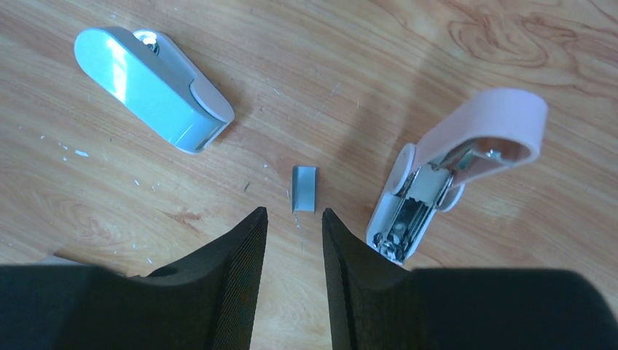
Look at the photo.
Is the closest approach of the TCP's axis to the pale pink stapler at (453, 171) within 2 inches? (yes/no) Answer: no
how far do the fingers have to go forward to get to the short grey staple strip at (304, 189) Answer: about 0.9 inches
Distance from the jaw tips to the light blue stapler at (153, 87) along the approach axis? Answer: about 1.2 inches
